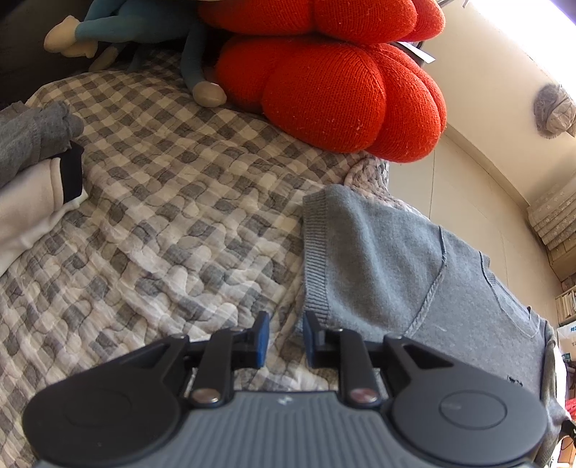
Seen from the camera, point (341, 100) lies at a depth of 23.3 cm.
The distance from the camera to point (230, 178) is 24.5 cm.
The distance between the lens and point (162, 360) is 7.3 cm.
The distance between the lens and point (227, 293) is 18.8 cm.
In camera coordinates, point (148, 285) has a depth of 17.4 cm.
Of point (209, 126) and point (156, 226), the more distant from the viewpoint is point (209, 126).
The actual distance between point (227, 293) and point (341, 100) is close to 21.0 cm.
